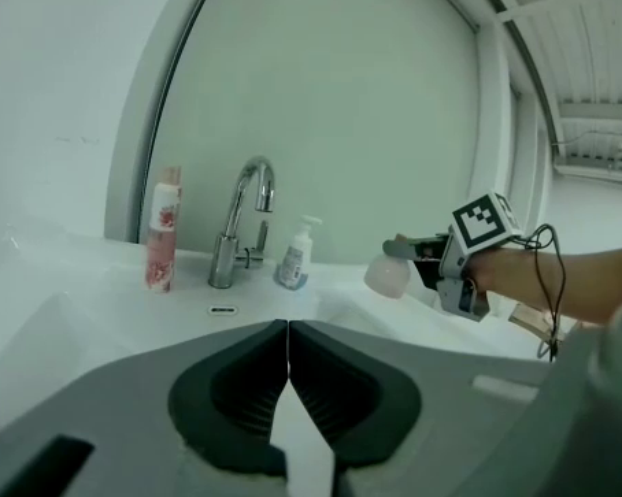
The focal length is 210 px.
> For this image, determine the depth of the surface at x=337, y=247.
1: 150.1 cm
2: 76.4 cm
3: 579.2 cm
4: 294.9 cm
2
> For this image, determine the depth of the bottle @ x=295, y=258.
1: 44.5 cm
2: 106.9 cm
3: 68.9 cm
1
> For this image, determine the depth of the surface at x=406, y=330.
1: 43.9 cm
2: 23.2 cm
1
> For this image, determine the depth of the surface at x=448, y=267.
1: 11.7 cm
2: 24.6 cm
3: 2.6 cm
4: 5.5 cm
2
